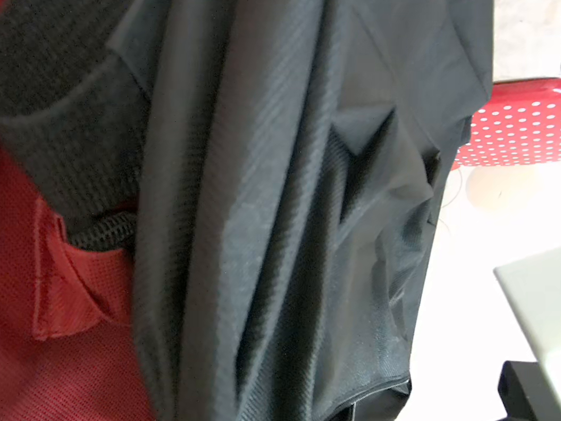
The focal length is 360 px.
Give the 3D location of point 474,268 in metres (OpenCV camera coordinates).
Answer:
(0.351, 0.106, 0.765)

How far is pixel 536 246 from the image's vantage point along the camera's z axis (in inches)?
28.75

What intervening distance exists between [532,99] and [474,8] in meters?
0.301

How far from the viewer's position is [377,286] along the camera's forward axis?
215mm

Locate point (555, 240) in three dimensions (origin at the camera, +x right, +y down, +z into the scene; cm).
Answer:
(44.8, 5.2, 72.0)

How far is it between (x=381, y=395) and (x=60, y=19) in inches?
9.51

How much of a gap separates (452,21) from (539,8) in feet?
1.152

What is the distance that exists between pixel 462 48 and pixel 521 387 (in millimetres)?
167

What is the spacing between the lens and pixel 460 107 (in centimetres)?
26.2

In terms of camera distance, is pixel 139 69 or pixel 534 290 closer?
pixel 139 69

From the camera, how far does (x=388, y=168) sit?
150mm

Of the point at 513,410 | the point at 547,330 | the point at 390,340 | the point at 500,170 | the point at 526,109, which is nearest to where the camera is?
the point at 547,330

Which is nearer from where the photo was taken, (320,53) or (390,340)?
(320,53)

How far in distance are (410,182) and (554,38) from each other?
0.387m

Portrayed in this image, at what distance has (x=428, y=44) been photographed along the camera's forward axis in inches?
7.67

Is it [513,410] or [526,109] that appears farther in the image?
[526,109]

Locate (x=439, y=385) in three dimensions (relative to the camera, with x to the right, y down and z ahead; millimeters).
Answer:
(293, 317, 748)

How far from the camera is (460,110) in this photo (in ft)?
0.866

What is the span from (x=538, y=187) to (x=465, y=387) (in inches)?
14.12

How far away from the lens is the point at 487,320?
73.7 centimetres

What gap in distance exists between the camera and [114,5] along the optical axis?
6.0 cm

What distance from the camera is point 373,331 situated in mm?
212

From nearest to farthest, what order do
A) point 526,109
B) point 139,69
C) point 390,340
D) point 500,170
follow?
point 139,69
point 390,340
point 526,109
point 500,170
